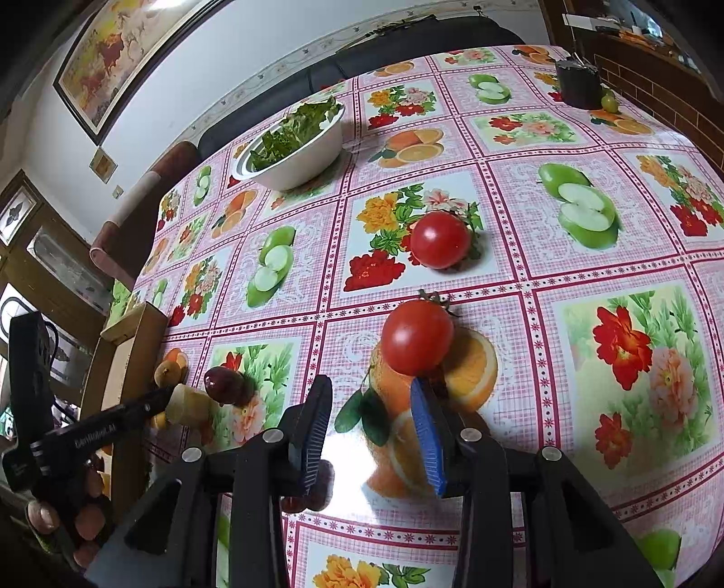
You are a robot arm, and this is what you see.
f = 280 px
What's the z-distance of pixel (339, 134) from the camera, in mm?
approximately 249 millimetres
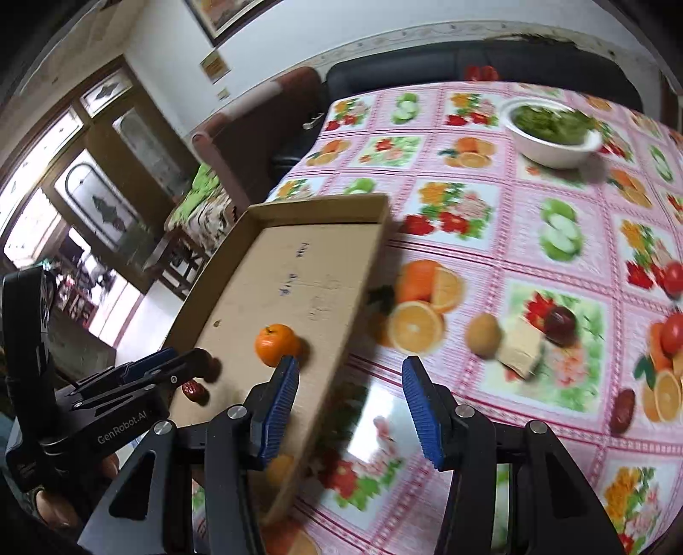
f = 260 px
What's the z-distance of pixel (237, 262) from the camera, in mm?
approximately 324 millimetres
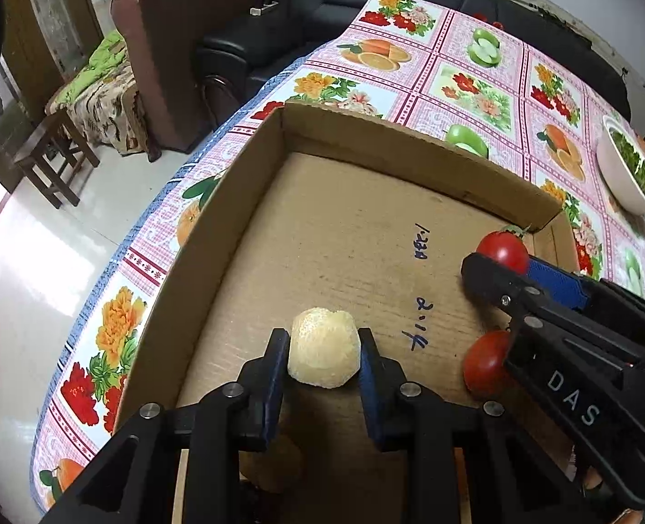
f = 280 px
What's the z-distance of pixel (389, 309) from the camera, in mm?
approximately 136 millimetres
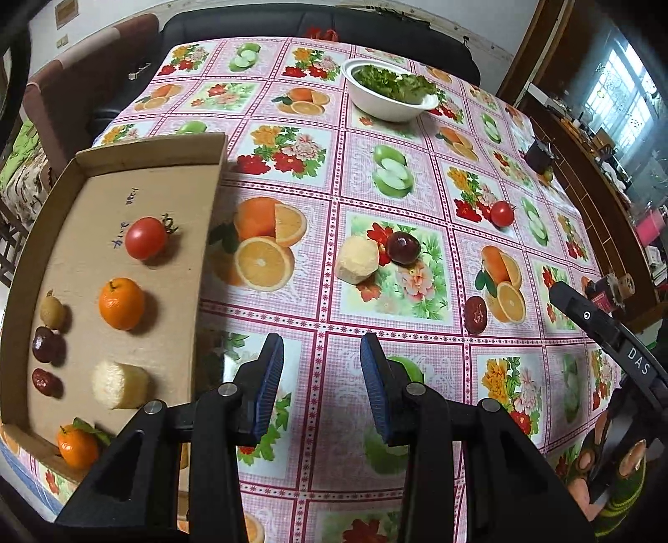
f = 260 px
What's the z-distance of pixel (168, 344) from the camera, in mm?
approximately 149 millimetres
